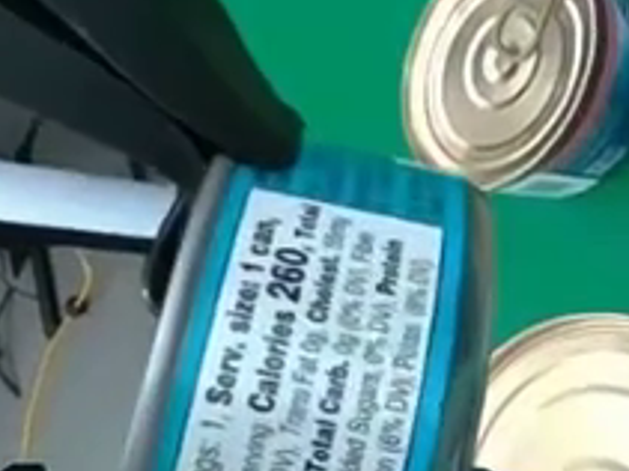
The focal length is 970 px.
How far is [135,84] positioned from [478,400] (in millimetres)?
46

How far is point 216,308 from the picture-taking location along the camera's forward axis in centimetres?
8.6

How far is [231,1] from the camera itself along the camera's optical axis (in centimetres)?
57.2

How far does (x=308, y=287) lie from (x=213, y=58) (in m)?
0.027

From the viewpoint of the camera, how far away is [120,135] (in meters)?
0.101

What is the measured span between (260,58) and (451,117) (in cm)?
21.5

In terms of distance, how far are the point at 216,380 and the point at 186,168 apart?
0.028 m

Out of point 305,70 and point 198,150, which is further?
point 305,70

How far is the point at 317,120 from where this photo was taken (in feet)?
1.610

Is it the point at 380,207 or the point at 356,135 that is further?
the point at 356,135

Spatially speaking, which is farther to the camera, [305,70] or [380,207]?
[305,70]

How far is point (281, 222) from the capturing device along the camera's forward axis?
9.2 cm

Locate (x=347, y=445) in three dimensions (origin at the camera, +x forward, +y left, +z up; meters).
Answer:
(0.083, -0.003, -0.018)

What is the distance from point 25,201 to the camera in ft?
6.006

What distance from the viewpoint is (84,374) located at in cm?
239.1

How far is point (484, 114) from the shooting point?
1.114 feet

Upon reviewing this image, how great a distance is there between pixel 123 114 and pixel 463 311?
1.56 inches

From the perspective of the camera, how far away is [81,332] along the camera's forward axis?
2.428 meters

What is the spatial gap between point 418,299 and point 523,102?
0.251 m

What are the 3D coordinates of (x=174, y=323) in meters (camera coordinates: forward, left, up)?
(0.085, 0.013, -0.008)

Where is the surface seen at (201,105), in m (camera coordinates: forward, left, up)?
(0.099, 0.012, 0.013)
